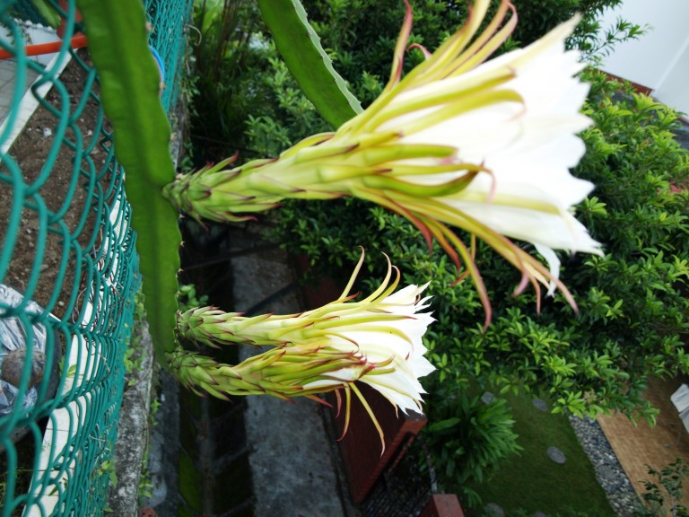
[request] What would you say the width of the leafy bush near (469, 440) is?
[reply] 1.8 feet
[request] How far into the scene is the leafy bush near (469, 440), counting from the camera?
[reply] 11.9 feet
